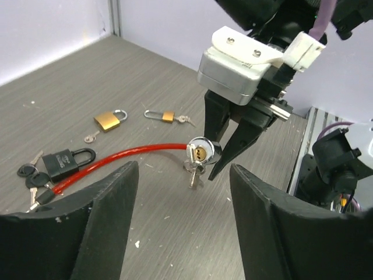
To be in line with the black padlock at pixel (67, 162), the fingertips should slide 21.7 centimetres left.
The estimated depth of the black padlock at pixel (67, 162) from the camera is 41.7 centimetres.
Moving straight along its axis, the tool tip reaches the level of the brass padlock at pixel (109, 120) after 27.6 centimetres.
